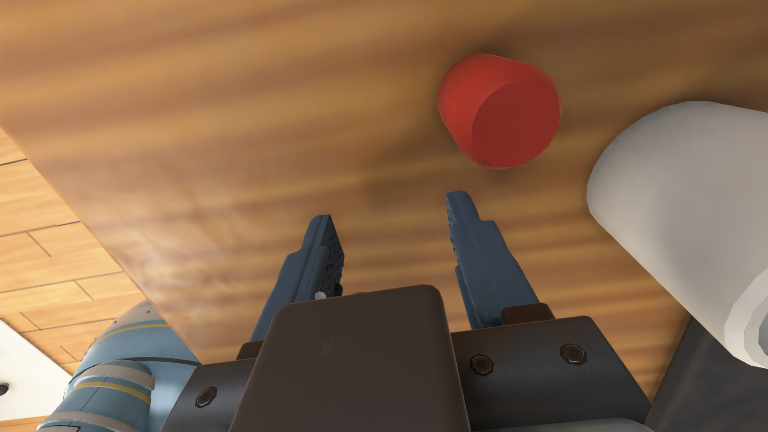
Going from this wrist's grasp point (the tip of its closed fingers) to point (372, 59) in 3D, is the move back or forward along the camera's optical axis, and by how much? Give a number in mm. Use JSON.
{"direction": "back", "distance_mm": 21}

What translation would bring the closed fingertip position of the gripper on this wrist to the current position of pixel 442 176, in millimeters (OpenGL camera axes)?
(27, 26, -8)

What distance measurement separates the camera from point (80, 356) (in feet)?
4.980

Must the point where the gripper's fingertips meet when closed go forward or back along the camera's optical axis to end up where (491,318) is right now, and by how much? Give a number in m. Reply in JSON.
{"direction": "back", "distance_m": 0.074}

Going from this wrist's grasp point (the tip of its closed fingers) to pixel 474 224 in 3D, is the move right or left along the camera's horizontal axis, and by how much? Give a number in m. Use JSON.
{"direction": "right", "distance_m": 0.031}

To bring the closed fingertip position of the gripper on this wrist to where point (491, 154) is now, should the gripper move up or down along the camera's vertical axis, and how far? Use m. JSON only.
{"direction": "up", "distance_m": 0.026}

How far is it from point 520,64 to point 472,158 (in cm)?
3.2

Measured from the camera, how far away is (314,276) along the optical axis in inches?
4.53

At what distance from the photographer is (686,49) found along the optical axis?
0.134 m

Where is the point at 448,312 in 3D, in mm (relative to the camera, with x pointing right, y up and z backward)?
(46, -69, -221)

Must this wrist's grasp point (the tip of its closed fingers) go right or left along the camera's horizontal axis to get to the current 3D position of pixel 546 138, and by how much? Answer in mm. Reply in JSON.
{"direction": "right", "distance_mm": 50}

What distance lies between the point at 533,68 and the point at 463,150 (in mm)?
32

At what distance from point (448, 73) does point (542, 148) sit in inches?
2.22

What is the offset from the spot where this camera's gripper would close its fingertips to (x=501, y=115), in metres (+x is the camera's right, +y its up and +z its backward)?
(0.033, 0.037, 0.060)

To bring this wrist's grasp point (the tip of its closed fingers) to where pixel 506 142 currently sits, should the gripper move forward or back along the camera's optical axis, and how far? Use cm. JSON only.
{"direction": "back", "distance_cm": 5.5}

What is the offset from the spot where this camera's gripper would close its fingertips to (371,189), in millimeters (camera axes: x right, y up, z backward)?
(-11, 20, -12)

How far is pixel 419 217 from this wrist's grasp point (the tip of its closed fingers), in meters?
0.027

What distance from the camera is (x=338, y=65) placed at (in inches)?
5.43

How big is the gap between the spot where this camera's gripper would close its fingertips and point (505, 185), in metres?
0.067

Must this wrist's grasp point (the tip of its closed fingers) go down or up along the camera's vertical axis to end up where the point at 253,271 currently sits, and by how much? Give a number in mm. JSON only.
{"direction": "down", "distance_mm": 31}
